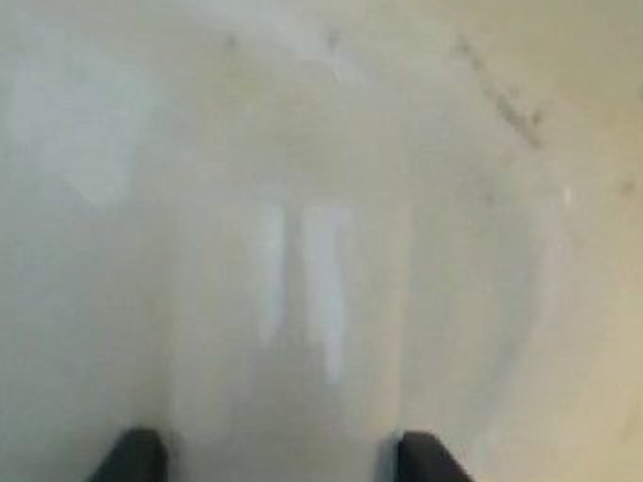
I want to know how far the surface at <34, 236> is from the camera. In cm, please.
~11 centimetres.
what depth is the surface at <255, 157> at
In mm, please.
~117 millimetres.
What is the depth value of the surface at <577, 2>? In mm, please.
~131 millimetres.
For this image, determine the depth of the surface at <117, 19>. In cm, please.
~11 centimetres.
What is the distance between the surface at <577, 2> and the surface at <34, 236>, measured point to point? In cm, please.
~8 centimetres.
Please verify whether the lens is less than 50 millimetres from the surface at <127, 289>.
No.
